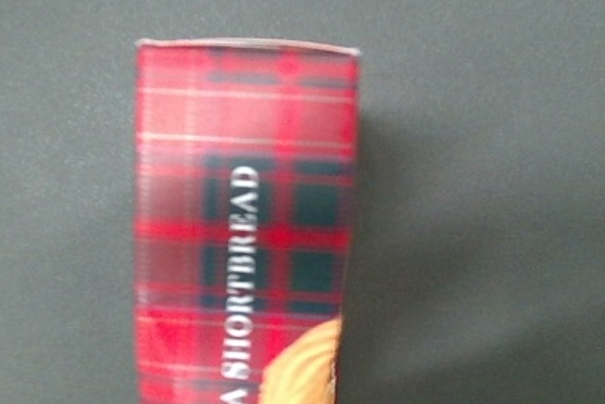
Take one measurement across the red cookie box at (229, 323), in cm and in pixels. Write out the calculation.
Real span ≈ 3.3 cm
Opposite edges: (134, 321), (314, 325)
Span in the image = √((314 - 134)² + (325 - 321)²) = 180 px
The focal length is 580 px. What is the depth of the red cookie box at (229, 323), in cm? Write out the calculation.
Depth = focal length × real span / span in the image = 580 × 3.3 / 180 = 10.6 cm
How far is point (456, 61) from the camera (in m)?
0.191
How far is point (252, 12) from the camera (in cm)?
19.2
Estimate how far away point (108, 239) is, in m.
0.203
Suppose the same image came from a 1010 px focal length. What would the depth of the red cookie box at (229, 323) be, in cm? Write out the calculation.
Depth = focal length × real span / span in the image = 1010 × 3.3 / 180 = 18.5 cm
